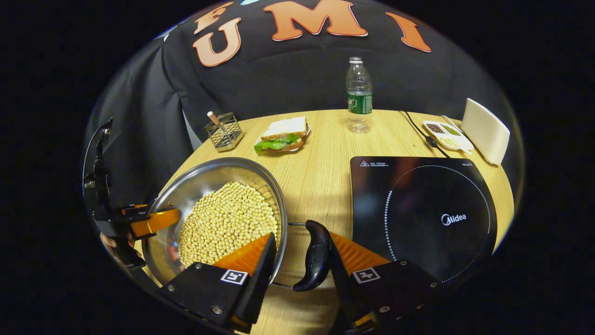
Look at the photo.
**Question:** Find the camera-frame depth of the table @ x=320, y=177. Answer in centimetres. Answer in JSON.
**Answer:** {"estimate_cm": 27.3}

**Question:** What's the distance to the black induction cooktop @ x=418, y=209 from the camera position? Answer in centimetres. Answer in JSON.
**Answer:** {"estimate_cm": 12.7}

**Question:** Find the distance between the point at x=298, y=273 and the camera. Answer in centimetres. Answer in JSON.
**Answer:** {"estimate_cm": 14.8}

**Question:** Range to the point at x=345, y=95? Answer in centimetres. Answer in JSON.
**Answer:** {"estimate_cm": 49.7}

